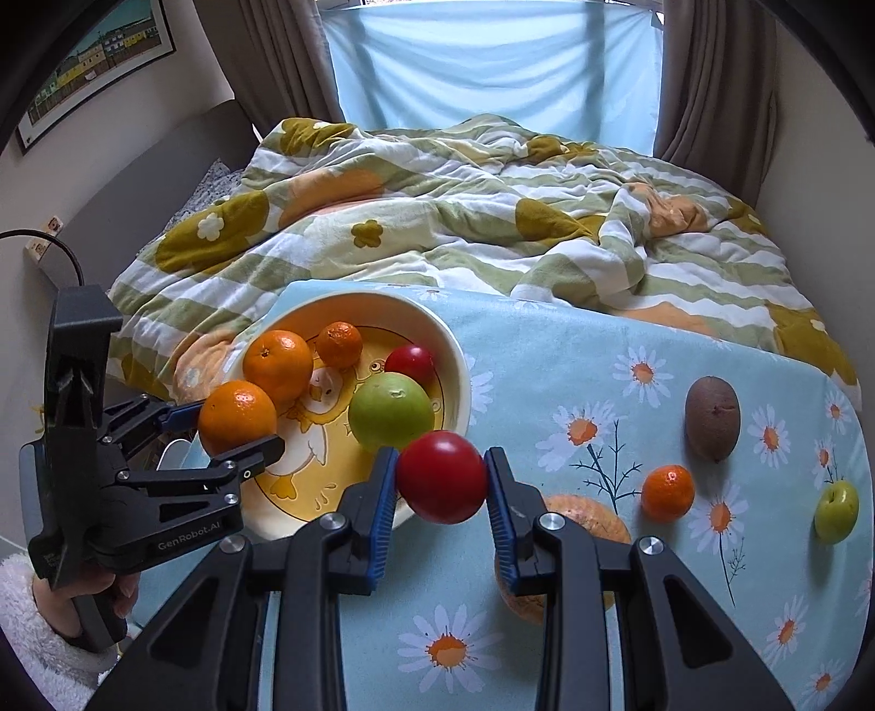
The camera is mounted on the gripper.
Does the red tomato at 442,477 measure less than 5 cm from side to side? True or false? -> True
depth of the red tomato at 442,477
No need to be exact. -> 10 cm
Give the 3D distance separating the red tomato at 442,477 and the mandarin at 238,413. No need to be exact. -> 15 cm
